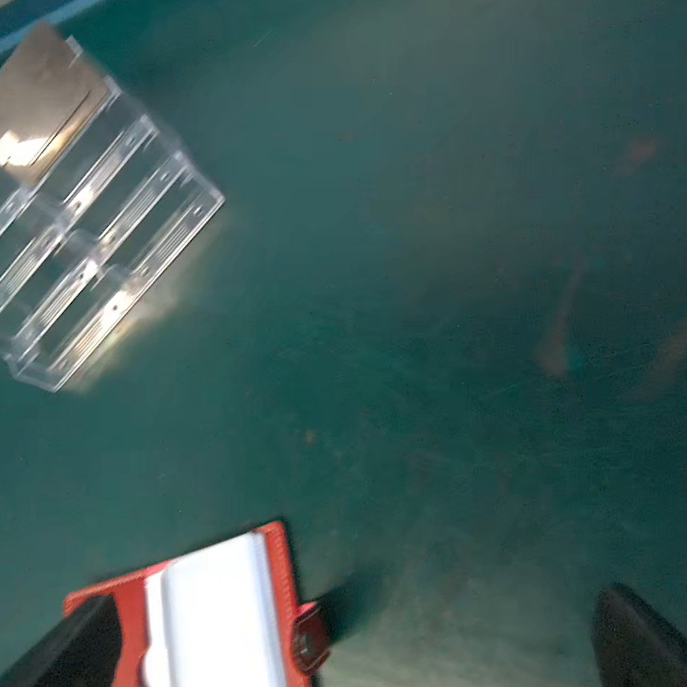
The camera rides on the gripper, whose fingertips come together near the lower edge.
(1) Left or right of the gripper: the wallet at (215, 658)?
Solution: Left, I think.
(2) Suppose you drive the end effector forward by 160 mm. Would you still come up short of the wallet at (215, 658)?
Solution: No
